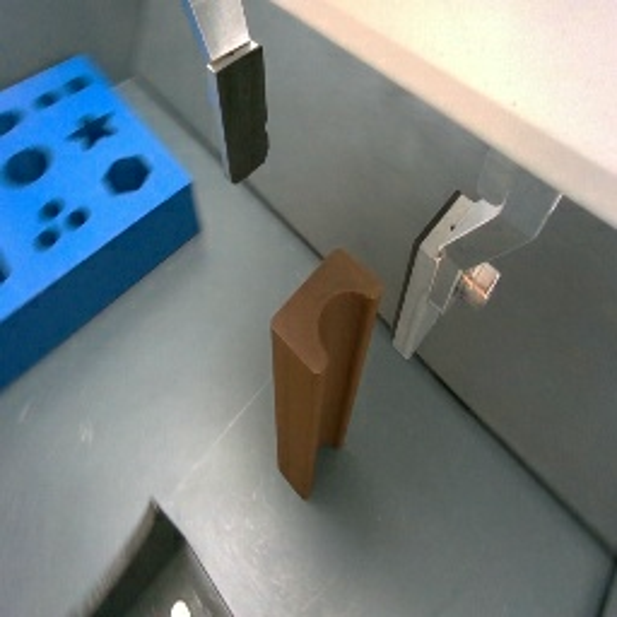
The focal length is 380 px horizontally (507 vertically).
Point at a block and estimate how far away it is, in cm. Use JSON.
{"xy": [307, 321], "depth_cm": 16.4}
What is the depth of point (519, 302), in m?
0.282
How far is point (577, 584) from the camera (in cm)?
25.7
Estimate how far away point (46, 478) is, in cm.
27.8
